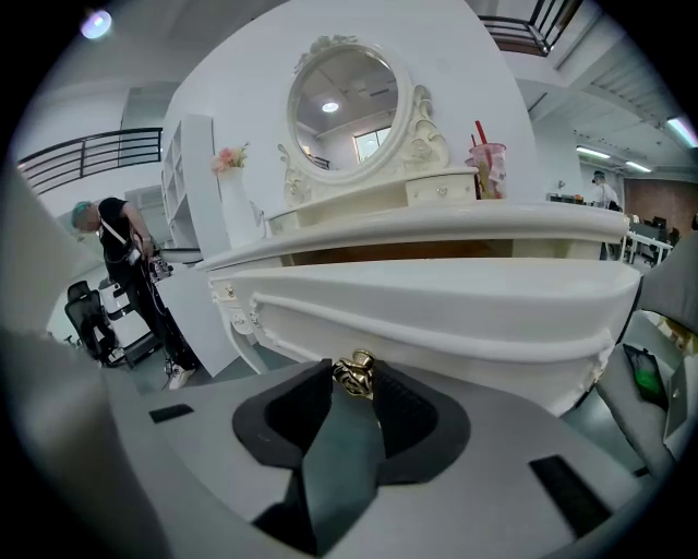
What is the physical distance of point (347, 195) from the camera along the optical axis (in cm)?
46.8

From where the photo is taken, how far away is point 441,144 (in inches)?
14.35

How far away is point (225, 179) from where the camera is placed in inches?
14.24

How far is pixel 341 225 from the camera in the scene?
0.177 meters

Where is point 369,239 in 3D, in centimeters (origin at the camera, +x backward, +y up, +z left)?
(-16.9, 4.4, -2.0)

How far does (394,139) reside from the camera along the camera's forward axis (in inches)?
16.13

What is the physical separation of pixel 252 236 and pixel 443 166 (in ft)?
1.991

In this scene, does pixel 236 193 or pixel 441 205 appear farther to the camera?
pixel 236 193

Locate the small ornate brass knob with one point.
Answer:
(354, 371)

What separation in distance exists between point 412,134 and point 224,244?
127.7 cm

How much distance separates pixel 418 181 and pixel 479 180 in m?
0.149

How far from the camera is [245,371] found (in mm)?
898

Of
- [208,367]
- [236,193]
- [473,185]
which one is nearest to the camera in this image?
[473,185]

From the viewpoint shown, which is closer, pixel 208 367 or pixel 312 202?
pixel 312 202

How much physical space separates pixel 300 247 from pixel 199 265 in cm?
48.6

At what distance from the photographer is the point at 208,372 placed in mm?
868

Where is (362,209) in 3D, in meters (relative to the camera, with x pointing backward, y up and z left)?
(-0.496, 0.230, -0.039)

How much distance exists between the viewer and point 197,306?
844mm
